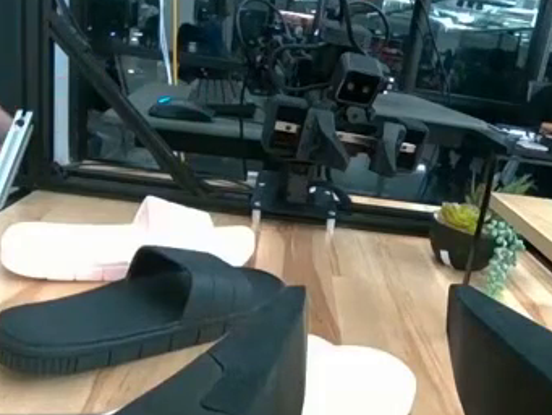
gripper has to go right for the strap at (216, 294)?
no
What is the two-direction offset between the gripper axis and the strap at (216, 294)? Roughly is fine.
11cm to the left / 15cm down
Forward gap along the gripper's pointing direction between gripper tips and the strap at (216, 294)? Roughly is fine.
around 28cm
